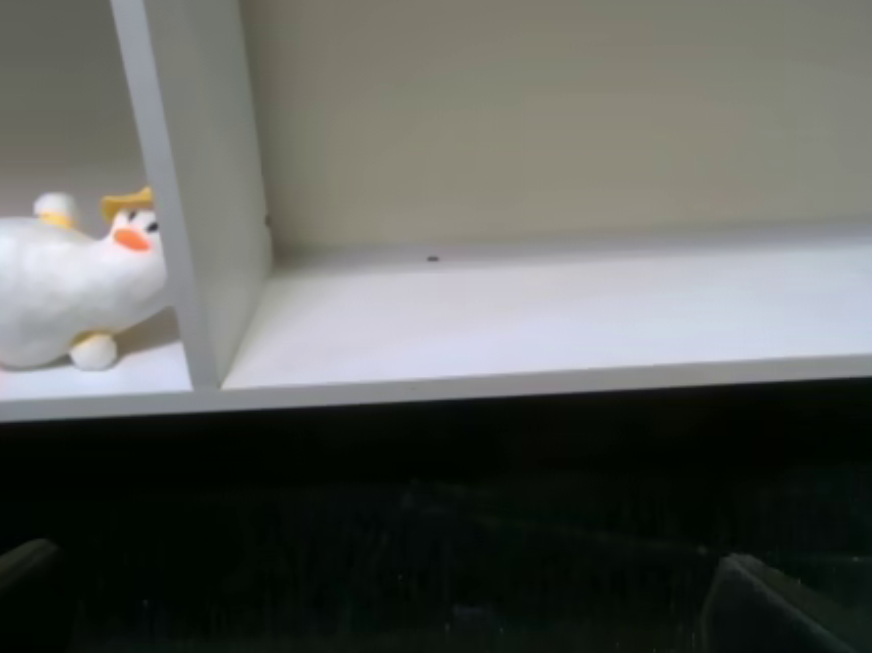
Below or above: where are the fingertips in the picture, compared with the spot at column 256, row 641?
above
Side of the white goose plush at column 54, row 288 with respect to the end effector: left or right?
left
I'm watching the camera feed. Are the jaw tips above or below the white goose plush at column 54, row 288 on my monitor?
below
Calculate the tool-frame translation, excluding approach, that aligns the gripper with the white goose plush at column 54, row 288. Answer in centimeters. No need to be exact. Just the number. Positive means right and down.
-16, 5
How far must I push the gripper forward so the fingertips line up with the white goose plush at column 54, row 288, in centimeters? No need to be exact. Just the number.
22
